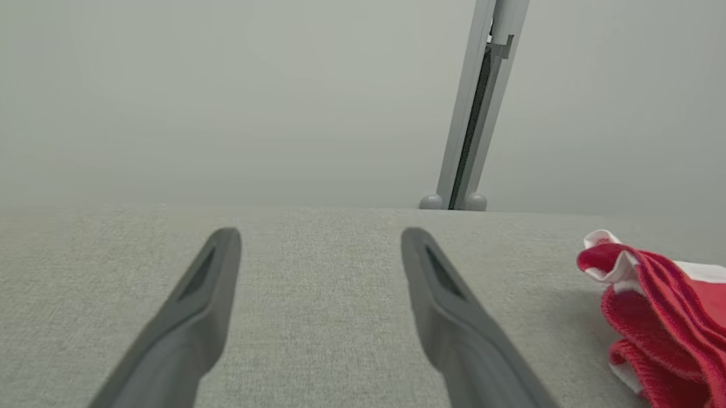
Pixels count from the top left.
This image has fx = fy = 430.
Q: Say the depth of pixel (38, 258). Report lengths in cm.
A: approximately 29.4 cm
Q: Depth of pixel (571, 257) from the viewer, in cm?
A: approximately 36.9 cm
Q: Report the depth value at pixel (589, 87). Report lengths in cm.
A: approximately 73.8 cm
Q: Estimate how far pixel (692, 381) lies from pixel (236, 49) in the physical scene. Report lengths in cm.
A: approximately 65.0 cm
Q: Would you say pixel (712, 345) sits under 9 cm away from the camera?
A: no
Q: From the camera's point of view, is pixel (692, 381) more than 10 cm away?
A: yes
